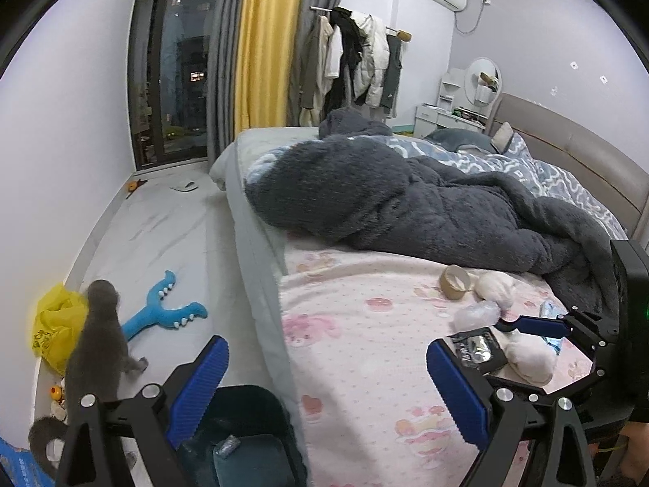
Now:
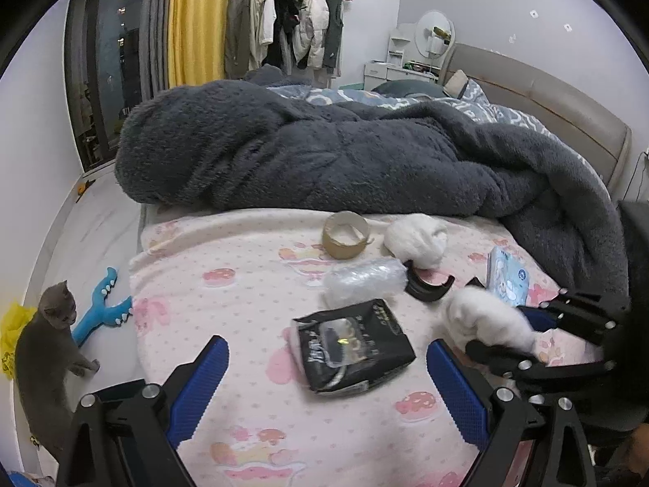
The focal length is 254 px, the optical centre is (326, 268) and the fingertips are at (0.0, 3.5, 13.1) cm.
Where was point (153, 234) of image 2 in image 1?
[302, 259]
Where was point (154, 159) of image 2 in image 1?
[321, 197]
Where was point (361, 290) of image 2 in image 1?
[479, 320]
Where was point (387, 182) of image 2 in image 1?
[478, 245]
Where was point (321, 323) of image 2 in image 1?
[468, 338]
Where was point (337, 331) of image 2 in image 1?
[476, 343]
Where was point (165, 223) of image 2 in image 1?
[317, 252]
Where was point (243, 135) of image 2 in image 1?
[390, 193]
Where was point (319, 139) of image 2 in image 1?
[431, 202]
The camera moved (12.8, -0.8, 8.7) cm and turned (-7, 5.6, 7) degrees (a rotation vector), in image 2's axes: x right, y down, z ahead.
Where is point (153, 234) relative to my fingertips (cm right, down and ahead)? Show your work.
Same point in image 1: (302, 259)
Lens distortion: too large to triangulate
Estimated depth ≈ 23.4 cm
Right of the camera ≈ -19.4 cm
Down from the camera ≈ -3.9 cm
Offset = (right, down, depth) - fingertips = (-19.4, -3.9, 23.4) - (0.0, 3.5, 13.1) = (-19.4, -7.4, 10.3) cm
Between the fingers? no
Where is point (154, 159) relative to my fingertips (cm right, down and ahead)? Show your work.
Same point in image 1: (321, 197)
Lens distortion: too large to triangulate
Estimated depth ≈ 19.7 cm
Right of the camera ≈ -17.5 cm
Down from the camera ≈ -11.1 cm
Offset = (right, down, depth) - fingertips = (-17.5, -11.1, 19.7) - (0.0, 3.5, 13.1) = (-17.5, -14.6, 6.6) cm
Between the fingers? no
